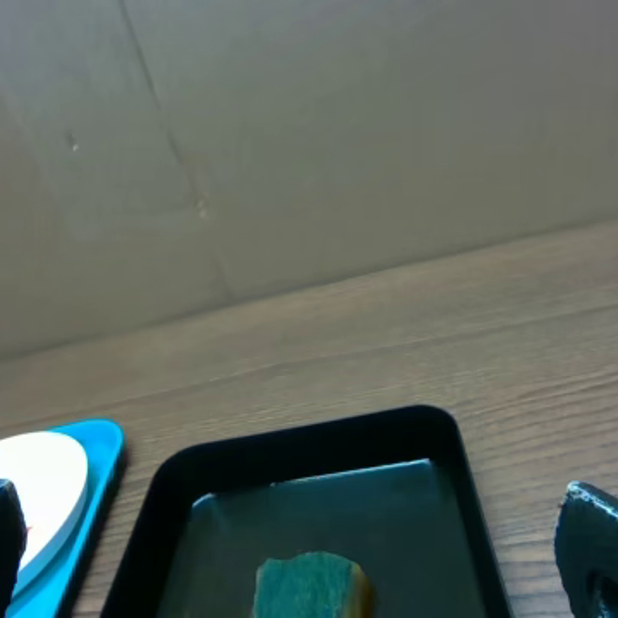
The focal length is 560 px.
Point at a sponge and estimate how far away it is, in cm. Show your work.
Location: (309, 589)
Edges: (254, 584), (371, 584)
Apparent size = 371 - 254 = 117 px
Actual size ≈ 5.5 cm
Depth = focal length × actual size / apparent size = 560 × 5.5 / 117 = 26.3 cm
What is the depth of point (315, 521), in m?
0.326
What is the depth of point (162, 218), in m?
0.612
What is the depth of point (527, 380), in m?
0.390
